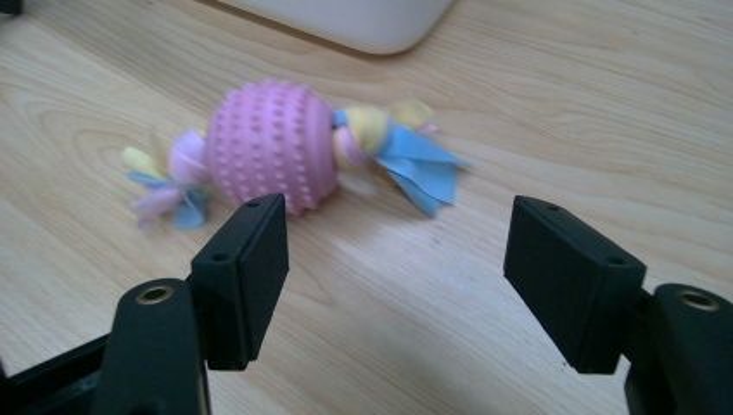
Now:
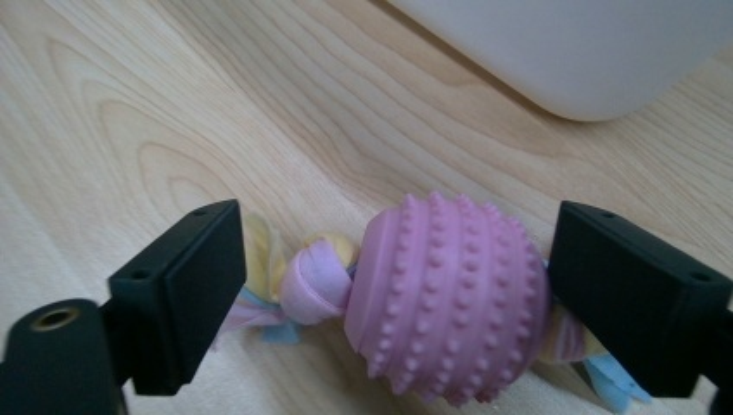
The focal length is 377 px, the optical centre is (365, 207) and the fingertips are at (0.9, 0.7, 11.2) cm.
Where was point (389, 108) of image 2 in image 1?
[258, 76]
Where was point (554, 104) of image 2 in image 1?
[365, 44]
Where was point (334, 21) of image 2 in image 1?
[212, 33]
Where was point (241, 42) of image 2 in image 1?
[144, 58]
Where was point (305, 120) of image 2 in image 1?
[197, 95]
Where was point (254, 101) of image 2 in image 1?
[159, 91]
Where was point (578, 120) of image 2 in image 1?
[388, 53]
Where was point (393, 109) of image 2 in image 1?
[260, 76]
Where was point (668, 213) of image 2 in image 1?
[462, 98]
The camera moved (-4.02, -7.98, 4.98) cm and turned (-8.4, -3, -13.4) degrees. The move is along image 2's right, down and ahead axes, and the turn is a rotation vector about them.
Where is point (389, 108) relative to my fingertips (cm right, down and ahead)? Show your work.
Match in image 1: (258, 76)
Lens distortion: small
With the camera's turn undone = (258, 76) rotated by (8.4, 3, 13.4) degrees = (314, -8)
Disparity in y = -8 − 108 = -116 px
Pixels from centre = -8 − 207 = -215 px
Depth = (focal length × move down − pixels from centre × move ahead) ÷ disparity = (377 × (-7.98) − (-215) × 4.98) ÷ (-116) = (-3008.46 − (-1070.7)) ÷ (-116) = -1937.76 ÷ (-116) = 16.7 cm
Right of the camera = (x − centre x) × depth ÷ focal length = (389 − 365) × 16.7 ÷ 377 = 1.1 cm
Down from the camera = (y − centre y) × depth ÷ focal length = (108 − 207) × 16.7 ÷ 377 = -4.4 cm
Offset = (right, down, depth) − fingertips = (1.1, -4.4, 16.7) − (0.9, 0.7, 11.2) = (0.2, -5.1, 5.5) cm
Between the fingers? no
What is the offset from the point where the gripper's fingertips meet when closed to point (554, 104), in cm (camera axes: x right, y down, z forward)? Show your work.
Match in image 1: (365, 44)
Lens distortion: small
With the camera's turn undone = (365, 44) rotated by (8.4, 3, 13.4) degrees = (433, -20)
Disparity in y = -20 − 104 = -124 px
Pixels from centre = -20 − 207 = -227 px
Depth = (focal length × move down − pixels from centre × move ahead) ÷ disparity = (377 × (-7.98) − (-227) × 4.98) ÷ (-124) = (-3008.46 − (-1130.46)) ÷ (-124) = -1878 ÷ (-124) = 15.1 cm
Right of the camera = (x − centre x) × depth ÷ focal length = (554 − 365) × 15.1 ÷ 377 = 7.6 cm
Down from the camera = (y − centre y) × depth ÷ focal length = (104 − 207) × 15.1 ÷ 377 = -4.1 cm
Offset = (right, down, depth) − fingertips = (7.6, -4.1, 15.1) − (0.9, 0.7, 11.2) = (6.7, -4.8, 3.9) cm
Between the fingers? no
